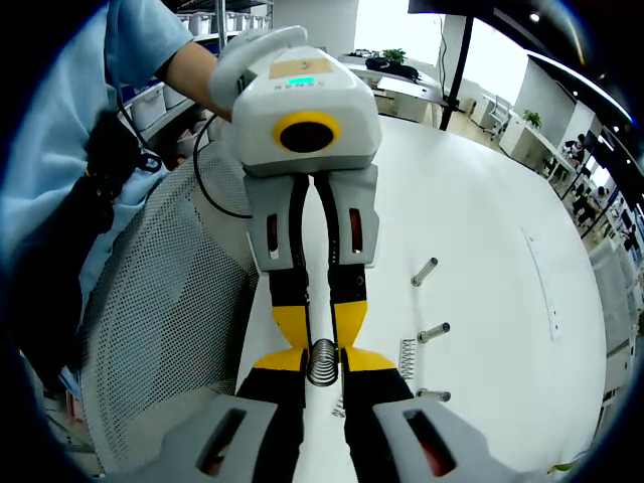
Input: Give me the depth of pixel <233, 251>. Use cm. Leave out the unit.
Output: 27.7
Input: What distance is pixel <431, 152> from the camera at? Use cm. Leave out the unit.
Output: 49.0
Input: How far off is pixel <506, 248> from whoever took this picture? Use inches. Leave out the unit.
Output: 12.7
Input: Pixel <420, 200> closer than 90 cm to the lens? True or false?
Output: true
